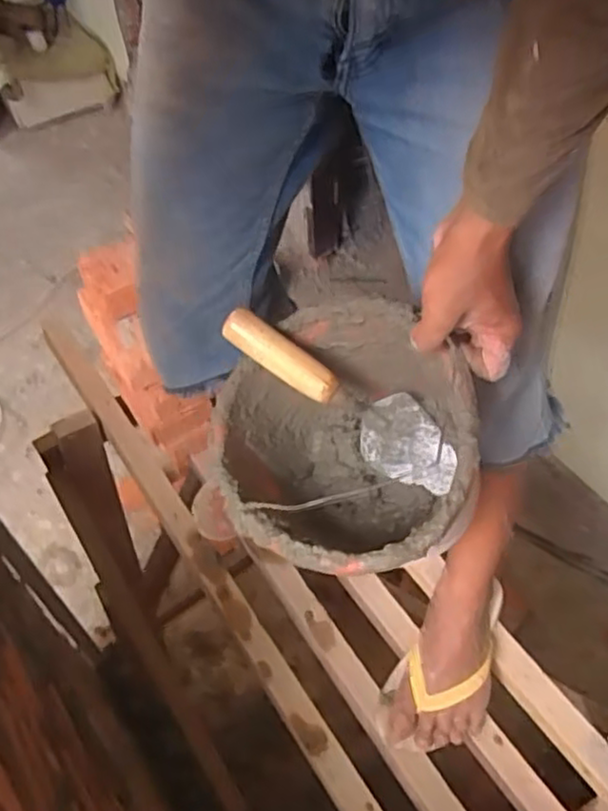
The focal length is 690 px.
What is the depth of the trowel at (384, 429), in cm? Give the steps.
Endpoints: (225, 321), (447, 492)
Physical span ≈ 26.2 cm
Apparent span = √((447 − 225)² + (492 − 321)²) = 280 px
Depth = focal length × physical span / apparent span = 690 × 26.2 / 280 = 64.6 cm
